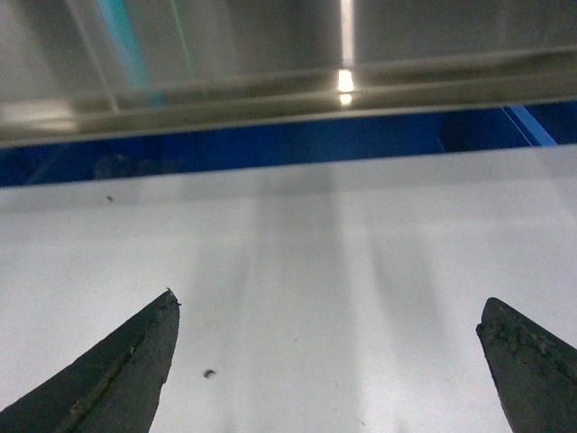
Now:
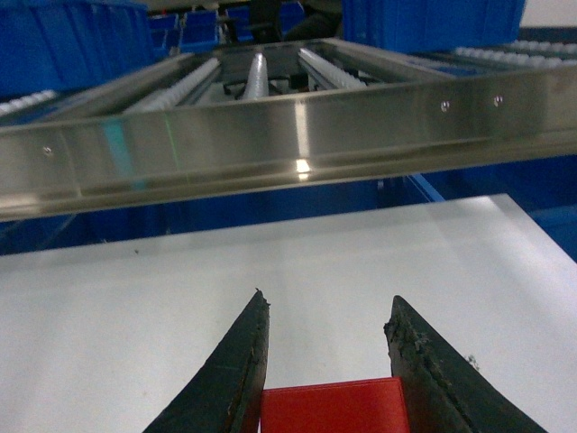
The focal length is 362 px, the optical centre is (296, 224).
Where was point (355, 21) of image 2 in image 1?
out of view
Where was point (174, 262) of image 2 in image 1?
[157, 219]
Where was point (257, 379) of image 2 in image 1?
on the gripper
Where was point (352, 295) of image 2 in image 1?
[413, 300]
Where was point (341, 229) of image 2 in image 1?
[401, 183]
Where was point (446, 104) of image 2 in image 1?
out of view
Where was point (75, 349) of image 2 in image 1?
[10, 346]
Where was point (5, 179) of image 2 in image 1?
out of view
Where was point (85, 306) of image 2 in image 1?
[33, 278]
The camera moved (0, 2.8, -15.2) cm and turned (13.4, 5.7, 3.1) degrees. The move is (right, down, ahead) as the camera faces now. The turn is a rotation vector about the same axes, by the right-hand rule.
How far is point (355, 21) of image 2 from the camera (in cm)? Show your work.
In image 1: out of view, so can't triangulate
Depth by eye ≈ 97.3 cm
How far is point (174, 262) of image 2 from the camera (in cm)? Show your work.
In image 1: (157, 219)
Lens distortion: small
With the camera's turn undone = (157, 219) rotated by (-13.4, -5.7, -3.1) degrees = (111, 316)
Parallax in x = 111 − 174 = -63 px
Pixels from centre = 111 − 296 = -185 px
Depth = (focal length × move right − pixels from centre × move ahead) / parallax = (362 × 0 − (-185) × (-15.2)) / (-63) = (0 − 2812) / (-63) = -2812 / (-63) = 44.6 cm
